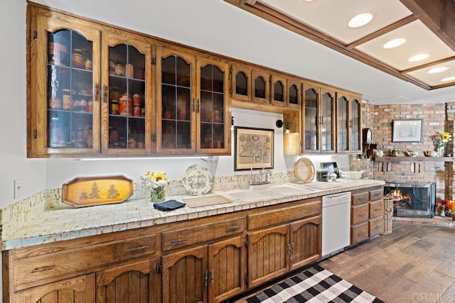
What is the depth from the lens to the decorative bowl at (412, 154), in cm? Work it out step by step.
Edge pixels: (404, 153), (419, 153)
Actual size across the view ≈ 31.9 cm
Size in pixels = 419 - 404 = 15 px
Focal length ≈ 200 px
Distance = focal length · actual size / size in pixels = 200 · 31.9 / 15 = 425.3 cm
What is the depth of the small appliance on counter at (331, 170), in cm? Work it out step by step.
Edge pixels: (320, 168), (338, 168)
Actual size across the view ≈ 31.7 cm
Size in pixels = 338 - 320 = 18 px
Distance = focal length · actual size / size in pixels = 200 · 31.7 / 18 = 352.2 cm
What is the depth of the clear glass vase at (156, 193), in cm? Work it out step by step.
Edge pixels: (157, 186), (157, 202)
Actual size across the view ≈ 15.2 cm
Size in pixels = 202 - 186 = 16 px
Distance = focal length · actual size / size in pixels = 200 · 15.2 / 16 = 190.0 cm
